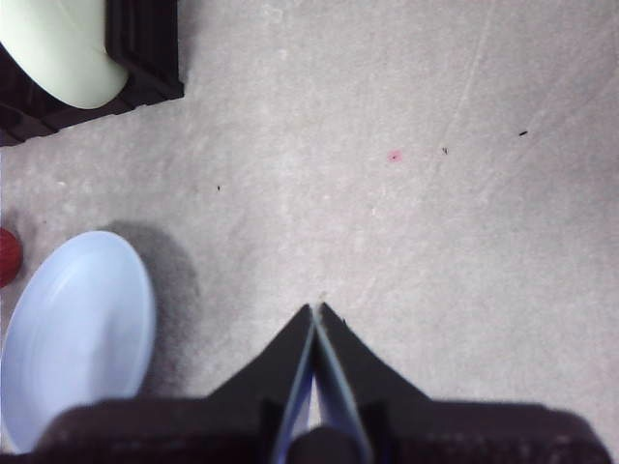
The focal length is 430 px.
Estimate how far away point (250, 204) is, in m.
0.38
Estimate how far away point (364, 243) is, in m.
0.34
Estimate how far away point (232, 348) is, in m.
0.36
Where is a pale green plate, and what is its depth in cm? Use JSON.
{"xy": [58, 49], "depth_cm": 30.7}
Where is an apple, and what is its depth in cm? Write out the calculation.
Pixel: (8, 255)
Edge pixels: (11, 233), (11, 282)
Size in the image = 282 - 233 = 49 px
Real size ≈ 5.2 cm
Depth = focal length * real size / size in the image = 430 * 5.2 / 49 = 45.6 cm
